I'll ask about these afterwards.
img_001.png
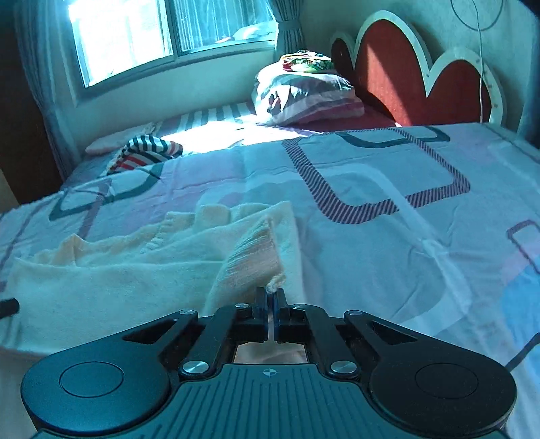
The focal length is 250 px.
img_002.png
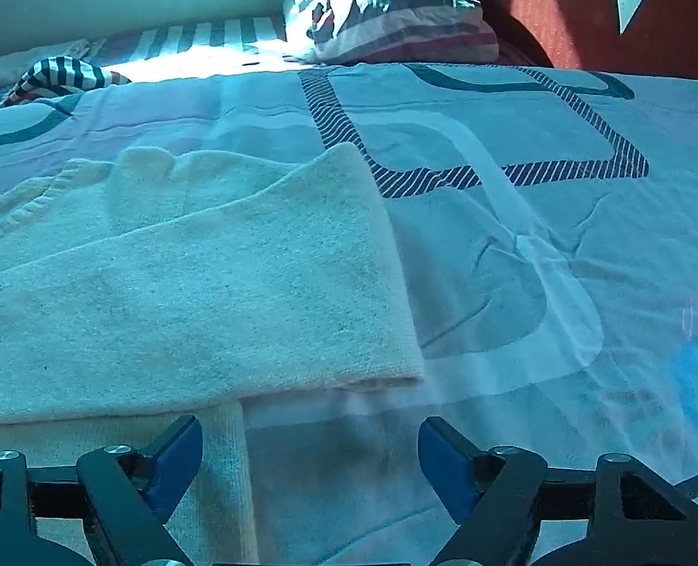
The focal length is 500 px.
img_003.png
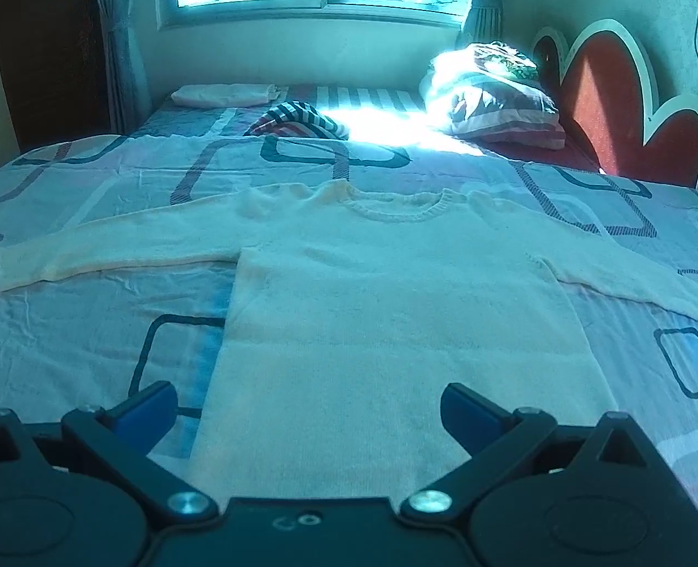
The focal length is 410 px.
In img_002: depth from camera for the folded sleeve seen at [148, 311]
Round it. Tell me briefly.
Estimated at 20 cm.
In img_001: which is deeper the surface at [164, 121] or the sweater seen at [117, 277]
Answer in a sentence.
My answer is the surface at [164, 121].
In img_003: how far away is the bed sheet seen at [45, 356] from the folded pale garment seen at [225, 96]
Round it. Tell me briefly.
174 cm or so.
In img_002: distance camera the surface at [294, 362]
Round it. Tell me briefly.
Maybe 19 cm.
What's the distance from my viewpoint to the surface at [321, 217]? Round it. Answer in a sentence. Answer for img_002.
I'd say 24 cm.
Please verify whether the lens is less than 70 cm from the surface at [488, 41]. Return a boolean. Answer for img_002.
false
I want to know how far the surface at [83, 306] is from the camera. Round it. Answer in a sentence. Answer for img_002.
The camera is 20 cm from the surface at [83, 306].
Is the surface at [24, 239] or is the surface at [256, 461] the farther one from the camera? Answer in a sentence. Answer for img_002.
That's the surface at [24, 239].
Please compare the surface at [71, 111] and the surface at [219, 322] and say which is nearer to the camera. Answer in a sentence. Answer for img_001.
Pretty sure it's the surface at [219, 322].
